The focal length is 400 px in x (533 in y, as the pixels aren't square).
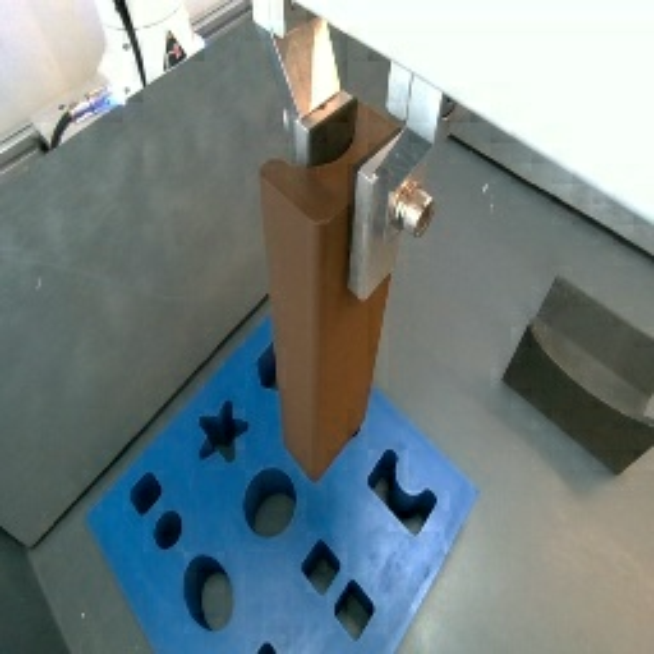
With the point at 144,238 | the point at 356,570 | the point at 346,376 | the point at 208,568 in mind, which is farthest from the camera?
the point at 144,238

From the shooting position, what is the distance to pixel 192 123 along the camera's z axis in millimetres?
384

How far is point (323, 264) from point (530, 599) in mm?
320

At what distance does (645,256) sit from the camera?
19.20 inches

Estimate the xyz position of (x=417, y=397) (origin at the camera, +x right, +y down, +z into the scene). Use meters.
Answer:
(0.102, 0.053, 0.416)

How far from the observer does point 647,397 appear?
15.55 inches

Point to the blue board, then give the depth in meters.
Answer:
(440,512), 0.316 meters

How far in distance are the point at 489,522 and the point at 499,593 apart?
4.4 centimetres

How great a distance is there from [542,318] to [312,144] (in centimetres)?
40.3

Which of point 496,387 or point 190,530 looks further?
point 496,387

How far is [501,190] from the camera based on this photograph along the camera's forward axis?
55.0cm

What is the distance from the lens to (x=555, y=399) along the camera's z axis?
0.379 metres

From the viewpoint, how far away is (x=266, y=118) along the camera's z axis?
1.426 feet

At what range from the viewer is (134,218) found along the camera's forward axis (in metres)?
0.359

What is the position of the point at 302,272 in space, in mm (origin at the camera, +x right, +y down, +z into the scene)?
(-6, -15, 139)

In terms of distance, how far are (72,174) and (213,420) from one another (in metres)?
0.190

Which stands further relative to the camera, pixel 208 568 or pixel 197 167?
pixel 197 167

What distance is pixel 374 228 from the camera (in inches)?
4.91
